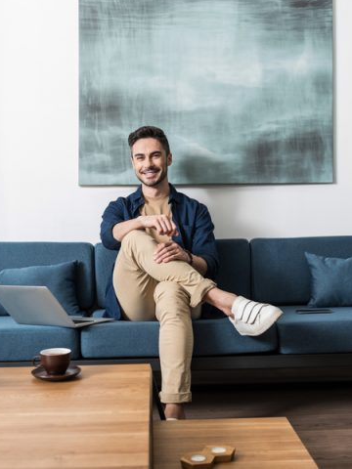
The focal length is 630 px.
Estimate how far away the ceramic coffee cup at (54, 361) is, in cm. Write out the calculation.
Opposite edges: (37, 360), (71, 360)
True span parallel to the image plane ≈ 9.7 cm
Apparent span = 71 - 37 = 34 px
Distance = focal length · true span / apparent span = 630 · 9.7 / 34 = 179.7 cm
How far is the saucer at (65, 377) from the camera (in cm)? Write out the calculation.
Opposite edges: (31, 374), (81, 373)
True span parallel to the image plane ≈ 14.7 cm
Apparent span = √((81 - 31)² + (374 - 373)²) = 50 px
Distance = focal length · true span / apparent span = 630 · 14.7 / 50 = 185.2 cm
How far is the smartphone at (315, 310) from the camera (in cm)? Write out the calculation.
Opposite edges: (295, 311), (332, 311)
True span parallel to the image plane ≈ 17.0 cm
Apparent span = 332 - 295 = 37 px
Distance = focal length · true span / apparent span = 630 · 17.0 / 37 = 289.5 cm
